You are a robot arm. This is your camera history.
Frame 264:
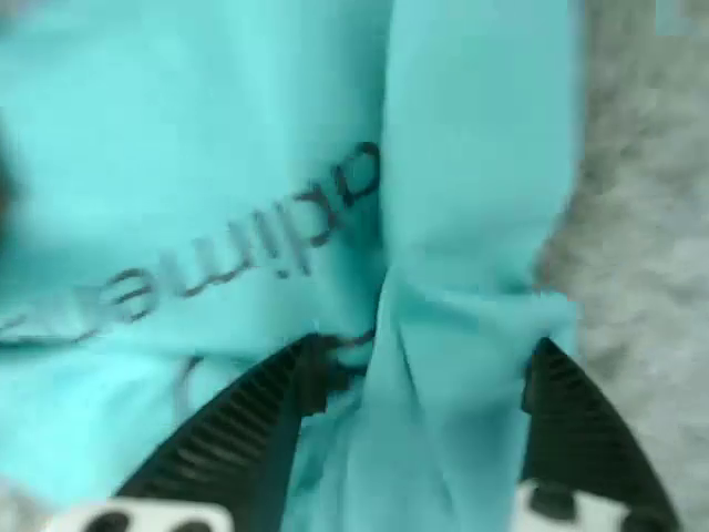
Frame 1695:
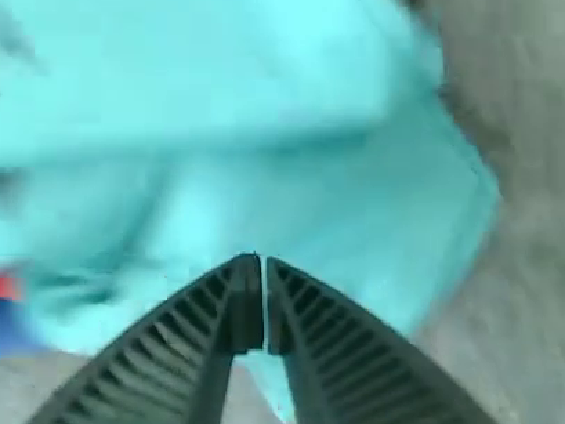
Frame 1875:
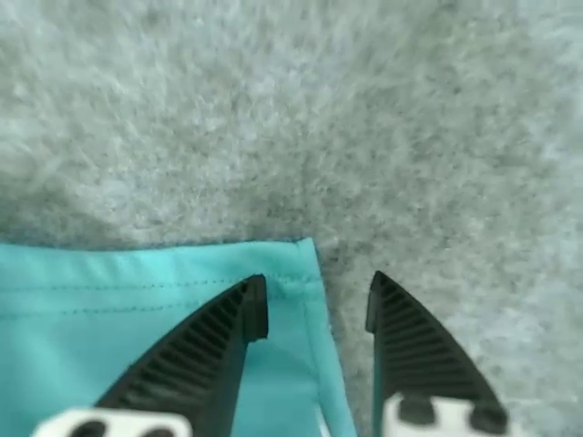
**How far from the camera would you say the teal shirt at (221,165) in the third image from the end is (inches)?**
4.9 inches

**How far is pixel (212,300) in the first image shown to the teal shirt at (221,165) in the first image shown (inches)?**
1.4 inches

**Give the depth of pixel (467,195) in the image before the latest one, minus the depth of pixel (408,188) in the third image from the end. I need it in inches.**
3.0 inches

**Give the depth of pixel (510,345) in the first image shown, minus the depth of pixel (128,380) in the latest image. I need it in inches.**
1.3 inches

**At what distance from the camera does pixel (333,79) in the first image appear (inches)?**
4.5 inches

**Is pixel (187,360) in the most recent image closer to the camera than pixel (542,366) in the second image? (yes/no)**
yes

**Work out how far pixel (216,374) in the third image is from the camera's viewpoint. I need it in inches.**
3.6 inches

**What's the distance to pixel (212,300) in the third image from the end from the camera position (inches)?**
5.4 inches

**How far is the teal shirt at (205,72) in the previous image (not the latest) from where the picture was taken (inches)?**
6.0 inches

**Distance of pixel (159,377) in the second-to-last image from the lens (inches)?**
3.8 inches

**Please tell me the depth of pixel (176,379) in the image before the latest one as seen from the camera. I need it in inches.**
3.8 inches

